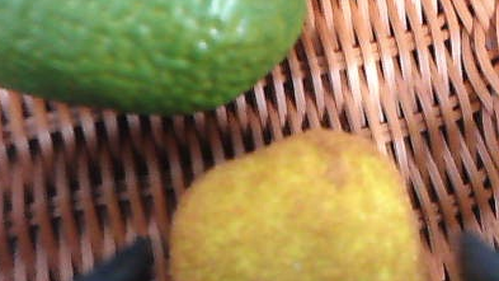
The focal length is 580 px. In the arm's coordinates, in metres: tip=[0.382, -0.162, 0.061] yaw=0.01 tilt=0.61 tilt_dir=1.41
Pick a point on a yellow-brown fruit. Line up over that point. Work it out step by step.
Yellow-brown fruit: at (305, 275)
Where the gripper would land: (311, 250)
Offset right in the image ≈ -0.003 m
Offset up in the image ≈ -0.004 m
Image right, in the arm's axes = (cos(yaw), sin(yaw)) = (cos(0.01), sin(0.01)) = (1.000, 0.010)
Image up, in the arm's axes = (-sin(yaw), cos(yaw)) = (-0.010, 1.000)
Move = offset right × image right + offset up × image up = -0.003 × (1.000, 0.010) + (-0.004) × (-0.010, 1.000) = (-0.003, -0.004) m
New position = tip + move = (0.382, -0.162) + (-0.003, -0.004) = (0.379, -0.166) m
Distance to move = √((-0.003)² + (-0.004)²) = 0.005 m
Already lined up (within 0.02 m)? 0.005 < 0.02, so yes
